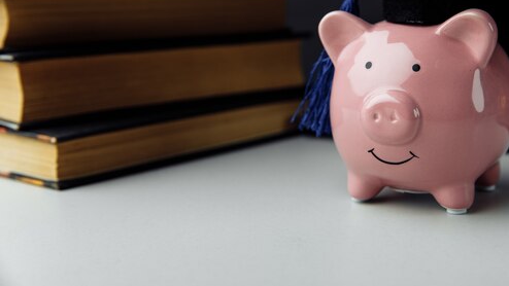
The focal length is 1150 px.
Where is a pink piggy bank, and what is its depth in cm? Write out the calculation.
Position in the image: (421, 104)
Edges: (320, 22), (498, 170)
Span in the image = sqrt((498 - 320)^2 + (170 - 22)^2) = 231 px
Real span: about 10.9 cm
Distance from the camera = focal length * real span / span in the image = 1150 * 10.9 / 231 = 54.3 cm
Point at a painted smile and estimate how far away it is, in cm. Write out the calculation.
Position in the image: (392, 162)
Edges: (368, 151), (417, 156)
Span in the image = sqrt((417 - 368)^2 + (156 - 151)^2) = 49 px
Real span: about 2.4 cm
Distance from the camera = focal length * real span / span in the image = 1150 * 2.4 / 49 = 56.3 cm
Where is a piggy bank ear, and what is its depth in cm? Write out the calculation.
Position in the image: (473, 33)
Edges: (450, 18), (494, 48)
Span in the image = sqrt((494 - 450)^2 + (48 - 18)^2) = 53 px
Real span: about 2.5 cm
Distance from the camera = focal length * real span / span in the image = 1150 * 2.5 / 53 = 54.2 cm
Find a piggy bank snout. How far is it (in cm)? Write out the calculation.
Position in the image: (391, 117)
Edges: (361, 111), (419, 123)
Span in the image = sqrt((419 - 361)^2 + (123 - 111)^2) = 59 px
Real span: about 2.8 cm
Distance from the camera = focal length * real span / span in the image = 1150 * 2.8 / 59 = 54.6 cm
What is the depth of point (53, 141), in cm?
59.2
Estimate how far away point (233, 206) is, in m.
0.572
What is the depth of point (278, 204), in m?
0.575
